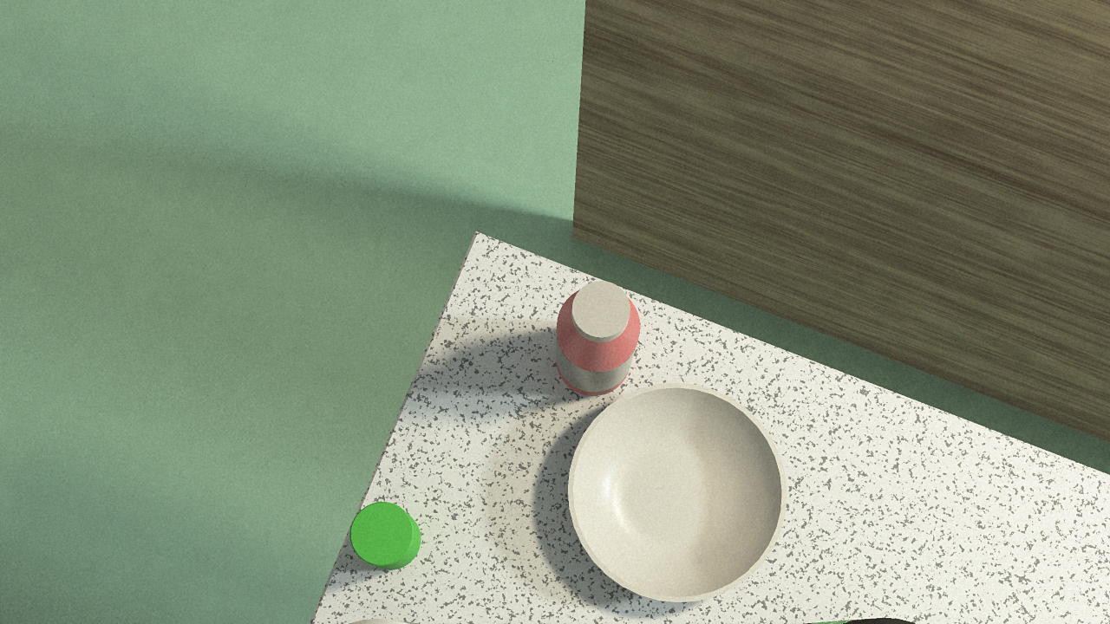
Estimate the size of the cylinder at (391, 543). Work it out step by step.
Real size ≈ 4.1 cm
Edge pixels: (359, 511), (410, 562)
Size in the image = sqrt((410 - 359)^2 + (562 - 511)^2) = 72 px
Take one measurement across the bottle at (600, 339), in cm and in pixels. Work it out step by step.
Real size ≈ 4.3 cm
Edge pixels: (556, 328), (635, 348)
Size in the image = sqrt((635 - 556)^2 + (348 - 328)^2) = 81 px
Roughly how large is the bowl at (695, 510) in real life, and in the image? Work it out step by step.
Real size ≈ 12.5 cm
Edge pixels: (599, 414), (755, 570)
Size in the image = sqrt((755 - 599)^2 + (570 - 414)^2) = 221 px
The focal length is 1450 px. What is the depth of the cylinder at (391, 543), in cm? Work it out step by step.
Distance from the camera = focal length * real size / size in the image = 1450 * 4.1 / 72 = 82.6 cm
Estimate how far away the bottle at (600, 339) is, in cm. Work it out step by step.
Distance from the camera = focal length * real size / size in the image = 1450 * 4.3 / 81 = 77.0 cm
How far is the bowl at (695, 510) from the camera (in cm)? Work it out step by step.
Distance from the camera = focal length * real size / size in the image = 1450 * 12.5 / 221 = 82.0 cm
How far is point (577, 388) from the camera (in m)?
0.865
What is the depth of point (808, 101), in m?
1.081
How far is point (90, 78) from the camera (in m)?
1.725
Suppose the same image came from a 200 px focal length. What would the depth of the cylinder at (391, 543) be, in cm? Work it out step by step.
Distance from the camera = focal length * real size / size in the image = 200 * 4.1 / 72 = 11.4 cm
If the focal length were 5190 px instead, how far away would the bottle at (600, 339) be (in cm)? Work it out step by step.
Distance from the camera = focal length * real size / size in the image = 5190 * 4.3 / 81 = 275.5 cm
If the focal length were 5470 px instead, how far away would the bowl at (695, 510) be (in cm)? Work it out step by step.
Distance from the camera = focal length * real size / size in the image = 5470 * 12.5 / 221 = 309.4 cm
